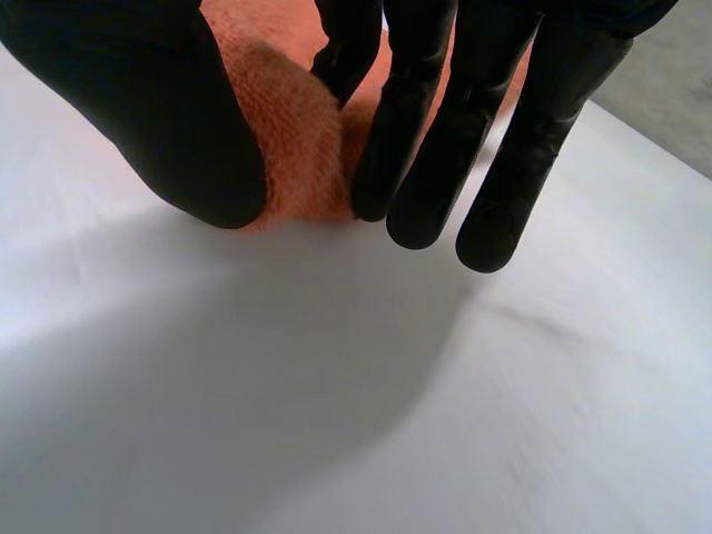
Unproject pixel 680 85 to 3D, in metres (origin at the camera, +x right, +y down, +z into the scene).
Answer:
(0.377, -0.205, 0.498)

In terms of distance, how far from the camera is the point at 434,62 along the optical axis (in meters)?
0.13

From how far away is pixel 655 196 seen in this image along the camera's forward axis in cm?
33.2

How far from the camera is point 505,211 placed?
0.11m

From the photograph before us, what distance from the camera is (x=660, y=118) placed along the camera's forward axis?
51.8 centimetres

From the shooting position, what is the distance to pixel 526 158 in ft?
0.37

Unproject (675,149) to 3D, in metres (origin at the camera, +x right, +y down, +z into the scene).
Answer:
(0.386, -0.136, 0.518)

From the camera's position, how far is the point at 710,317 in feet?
0.69

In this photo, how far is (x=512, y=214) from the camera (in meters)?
0.11

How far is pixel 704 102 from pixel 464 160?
0.54 meters

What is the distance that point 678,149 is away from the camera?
51.6 cm

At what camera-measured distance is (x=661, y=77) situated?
19.92 inches

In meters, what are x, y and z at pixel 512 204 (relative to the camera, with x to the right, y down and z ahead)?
(0.041, -0.015, 0.113)
